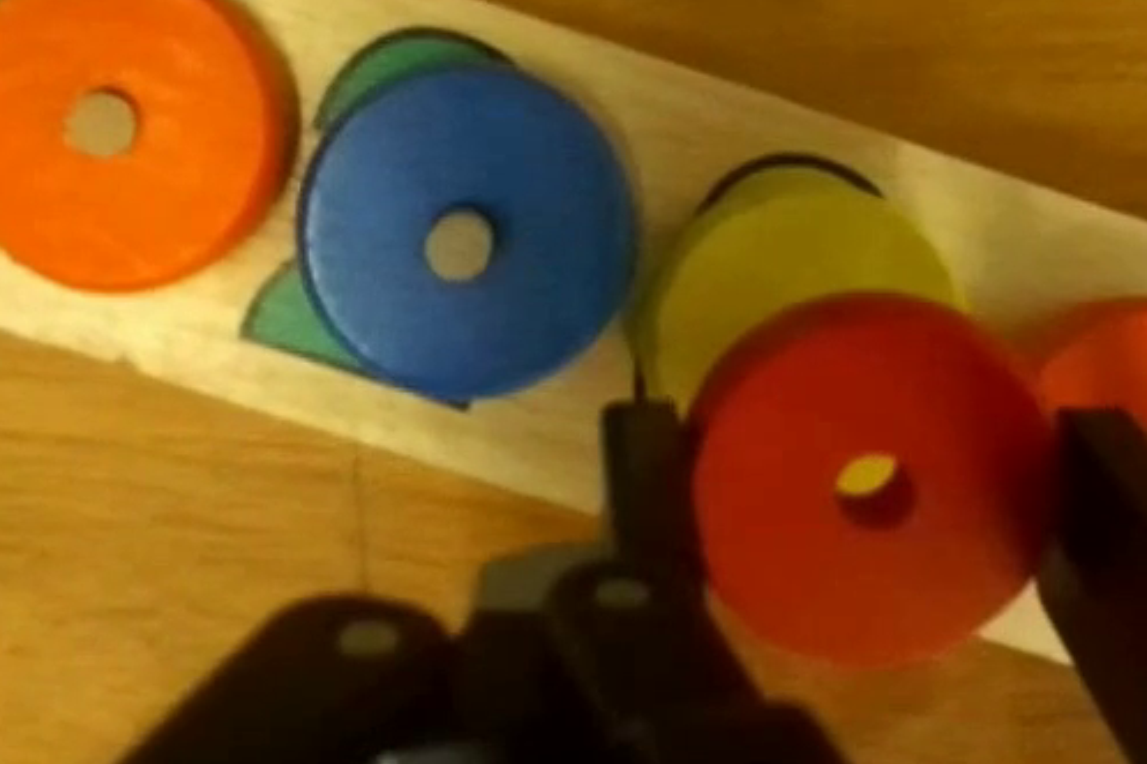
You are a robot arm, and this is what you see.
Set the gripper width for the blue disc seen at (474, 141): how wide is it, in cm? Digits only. 3.7
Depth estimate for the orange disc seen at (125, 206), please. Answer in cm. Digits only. 18.8
